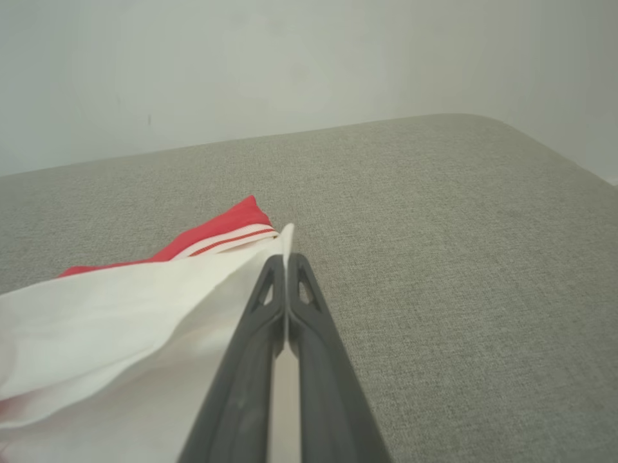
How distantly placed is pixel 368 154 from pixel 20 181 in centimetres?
37.7

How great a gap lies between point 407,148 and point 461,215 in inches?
4.81

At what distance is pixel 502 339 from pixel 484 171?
0.589ft

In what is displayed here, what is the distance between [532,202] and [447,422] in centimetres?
19.4

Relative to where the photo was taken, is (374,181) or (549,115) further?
(549,115)

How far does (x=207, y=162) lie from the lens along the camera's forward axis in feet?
1.087

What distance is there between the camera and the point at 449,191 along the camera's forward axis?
259 millimetres

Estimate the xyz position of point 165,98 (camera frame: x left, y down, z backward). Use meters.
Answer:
(0.223, -0.206, -0.496)

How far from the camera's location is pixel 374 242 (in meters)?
0.212

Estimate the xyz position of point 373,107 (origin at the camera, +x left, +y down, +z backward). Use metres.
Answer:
(-0.107, -0.208, -0.549)

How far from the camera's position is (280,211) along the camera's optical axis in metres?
0.243

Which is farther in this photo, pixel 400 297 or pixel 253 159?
pixel 253 159

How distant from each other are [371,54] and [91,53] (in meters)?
0.410

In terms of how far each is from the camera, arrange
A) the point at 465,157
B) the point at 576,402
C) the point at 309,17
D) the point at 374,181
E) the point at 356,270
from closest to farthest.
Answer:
the point at 576,402 < the point at 356,270 < the point at 374,181 < the point at 465,157 < the point at 309,17

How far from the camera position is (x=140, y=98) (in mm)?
490

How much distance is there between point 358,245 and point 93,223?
0.686 ft

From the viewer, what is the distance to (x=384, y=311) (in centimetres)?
17.0

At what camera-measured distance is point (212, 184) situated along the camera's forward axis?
286 millimetres

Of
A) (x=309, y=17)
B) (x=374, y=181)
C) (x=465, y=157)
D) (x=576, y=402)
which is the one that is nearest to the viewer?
(x=576, y=402)

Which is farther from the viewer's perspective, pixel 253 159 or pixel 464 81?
pixel 464 81

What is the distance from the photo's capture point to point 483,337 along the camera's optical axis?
156 millimetres

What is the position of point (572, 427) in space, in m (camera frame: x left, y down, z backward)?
(-0.110, 0.082, -0.124)

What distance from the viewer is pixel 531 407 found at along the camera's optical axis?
0.131m
